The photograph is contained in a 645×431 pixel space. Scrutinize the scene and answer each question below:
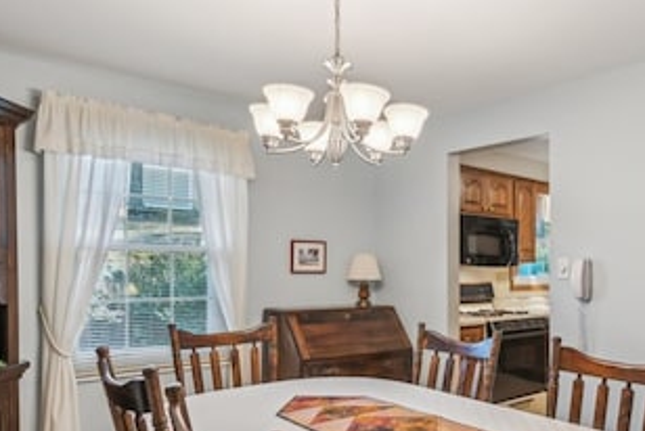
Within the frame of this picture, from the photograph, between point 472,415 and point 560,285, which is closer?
point 472,415

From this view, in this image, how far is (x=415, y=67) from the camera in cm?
305

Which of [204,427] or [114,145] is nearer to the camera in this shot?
[204,427]

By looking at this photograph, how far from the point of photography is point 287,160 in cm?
405

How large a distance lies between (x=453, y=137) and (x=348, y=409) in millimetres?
2331

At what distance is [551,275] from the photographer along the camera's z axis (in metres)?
3.11

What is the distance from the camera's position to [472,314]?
4619 millimetres

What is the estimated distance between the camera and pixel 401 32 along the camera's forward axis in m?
2.63

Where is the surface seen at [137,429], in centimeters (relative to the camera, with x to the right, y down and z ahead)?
(-44, 53, 141)

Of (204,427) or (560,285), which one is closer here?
(204,427)

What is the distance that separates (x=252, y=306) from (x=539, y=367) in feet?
7.93

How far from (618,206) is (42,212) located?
2952 millimetres

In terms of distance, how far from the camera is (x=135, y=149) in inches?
133

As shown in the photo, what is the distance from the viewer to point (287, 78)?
3.30 meters

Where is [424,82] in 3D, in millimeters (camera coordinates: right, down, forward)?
(587, -730, 3269)

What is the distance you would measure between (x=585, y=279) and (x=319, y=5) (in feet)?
6.11

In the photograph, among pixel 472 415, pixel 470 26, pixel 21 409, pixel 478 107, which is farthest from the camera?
pixel 478 107

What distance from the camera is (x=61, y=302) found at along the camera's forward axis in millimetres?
3111

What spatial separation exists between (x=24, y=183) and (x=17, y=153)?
0.48 feet

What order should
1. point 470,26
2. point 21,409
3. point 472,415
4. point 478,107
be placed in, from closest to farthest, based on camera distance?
point 472,415, point 470,26, point 21,409, point 478,107

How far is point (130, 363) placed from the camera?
336 centimetres

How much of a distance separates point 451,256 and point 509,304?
1.98 meters

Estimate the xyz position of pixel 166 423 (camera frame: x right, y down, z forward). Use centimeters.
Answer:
(-34, 46, 128)
